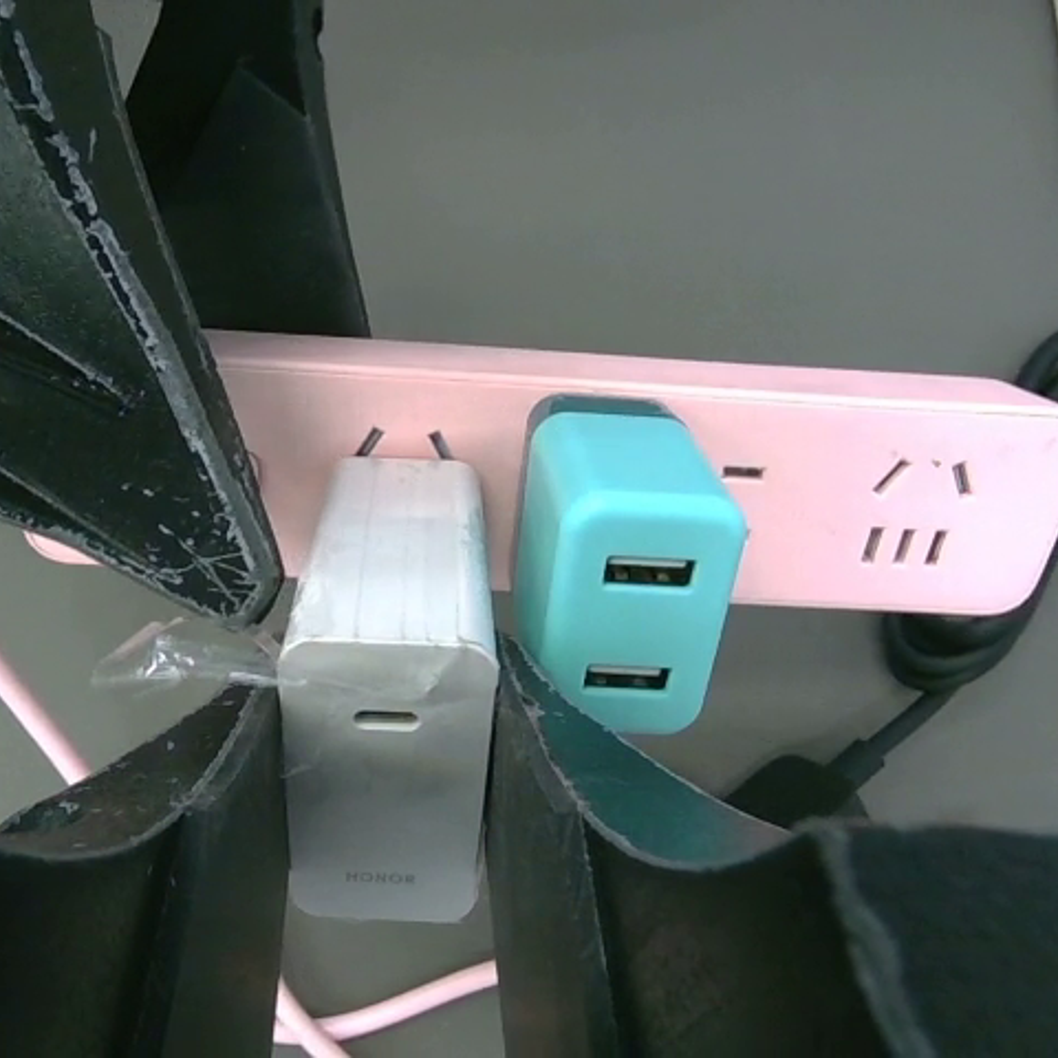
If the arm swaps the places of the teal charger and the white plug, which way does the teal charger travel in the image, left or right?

Left

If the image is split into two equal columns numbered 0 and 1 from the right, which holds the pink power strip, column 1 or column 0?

Column 0

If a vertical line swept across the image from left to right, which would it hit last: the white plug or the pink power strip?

The pink power strip

